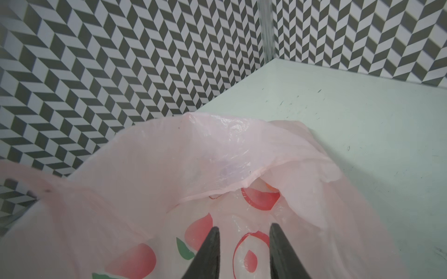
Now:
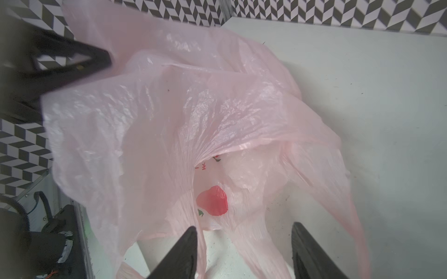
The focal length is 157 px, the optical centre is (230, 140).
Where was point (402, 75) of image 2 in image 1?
out of view
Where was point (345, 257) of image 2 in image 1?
out of view
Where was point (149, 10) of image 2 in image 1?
[196, 42]
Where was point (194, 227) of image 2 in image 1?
on the gripper
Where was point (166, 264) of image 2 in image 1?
on the gripper
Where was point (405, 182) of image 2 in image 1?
out of view
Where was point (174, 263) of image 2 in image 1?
on the gripper
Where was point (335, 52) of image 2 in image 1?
out of view
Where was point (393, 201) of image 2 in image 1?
out of view
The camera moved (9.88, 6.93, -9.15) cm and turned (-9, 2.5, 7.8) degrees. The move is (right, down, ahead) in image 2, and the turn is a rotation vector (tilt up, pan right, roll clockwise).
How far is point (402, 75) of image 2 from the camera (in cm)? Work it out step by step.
Match in image 1: out of view, so can't triangulate
Depth: about 26.0 cm
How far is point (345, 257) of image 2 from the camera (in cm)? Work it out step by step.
Match in image 1: out of view, so can't triangulate
Depth: about 17.6 cm
